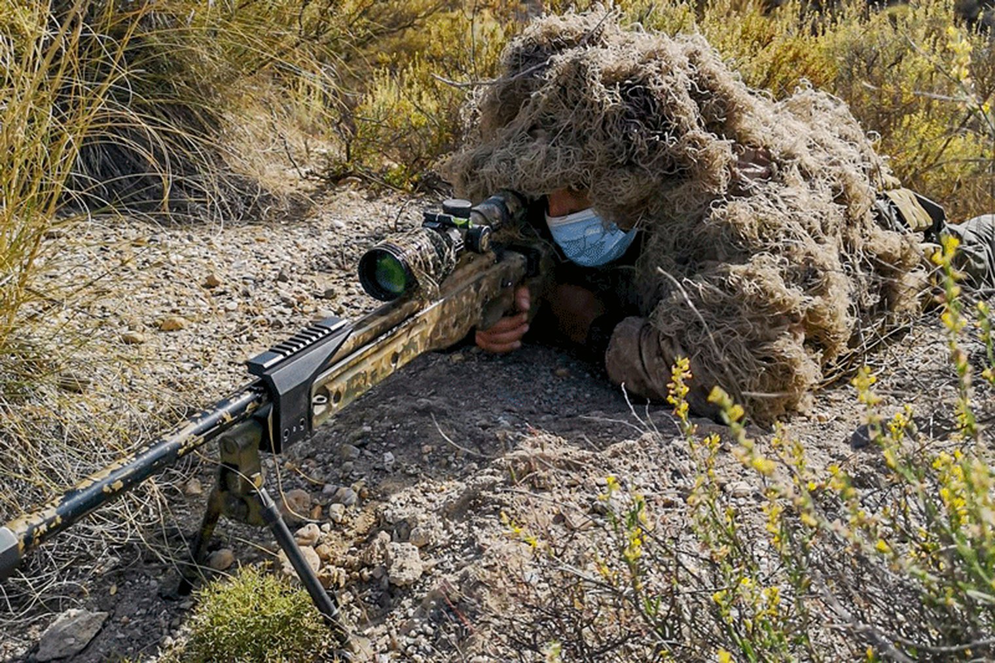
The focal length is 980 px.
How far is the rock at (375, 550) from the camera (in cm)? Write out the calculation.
Edge pixels: (390, 534), (366, 565)
Physical size ≈ 10.6 cm
Size in the image = √((390 - 366)² + (565 - 534)²) = 39 px
Distance from the camera = focal length × physical size / size in the image = 980 × 10.6 / 39 = 266.4 cm
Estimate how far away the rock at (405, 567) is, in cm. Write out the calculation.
Edge pixels: (405, 542), (405, 587)
Physical size ≈ 11.8 cm
Size in the image = 587 - 542 = 45 px
Distance from the camera = focal length × physical size / size in the image = 980 × 11.8 / 45 = 257.0 cm
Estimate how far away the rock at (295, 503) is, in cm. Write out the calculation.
Edge pixels: (297, 488), (297, 522)
Physical size ≈ 10.1 cm
Size in the image = 522 - 488 = 34 px
Distance from the camera = focal length × physical size / size in the image = 980 × 10.1 / 34 = 291.1 cm
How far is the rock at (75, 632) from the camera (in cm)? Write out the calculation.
Edge pixels: (34, 659), (107, 613)
Physical size ≈ 22.3 cm
Size in the image = √((107 - 34)² + (659 - 613)²) = 86 px
Distance from the camera = focal length × physical size / size in the image = 980 × 22.3 / 86 = 254.1 cm
